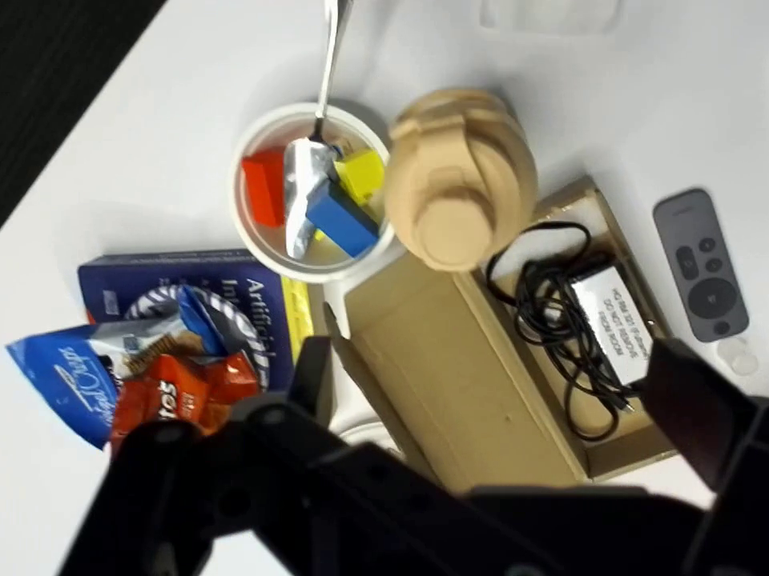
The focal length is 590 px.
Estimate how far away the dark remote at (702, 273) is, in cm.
53.9
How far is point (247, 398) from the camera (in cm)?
53.0
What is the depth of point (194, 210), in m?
0.59
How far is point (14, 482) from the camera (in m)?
0.78
